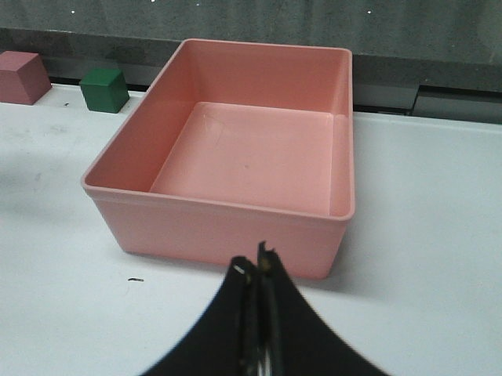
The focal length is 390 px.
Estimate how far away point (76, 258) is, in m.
0.411
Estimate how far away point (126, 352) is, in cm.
33.9
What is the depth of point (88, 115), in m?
0.602
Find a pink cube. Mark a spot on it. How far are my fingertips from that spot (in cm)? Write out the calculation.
Where the fingertips would meet: pixel (258, 284), depth ≈ 11.7 cm
Pink cube: pixel (25, 81), depth ≈ 60.4 cm
Ahead = object depth - fingertip depth = 60.4 - 11.7 = 48.7 cm
Right of the fingertips ≈ -34.8 cm
Down from the fingertips ≈ -18.2 cm
Straight-line distance = √(ahead² + right² + down²) = √(48.7² + (-34.8)² + (-18.2)²) = 62.6 cm
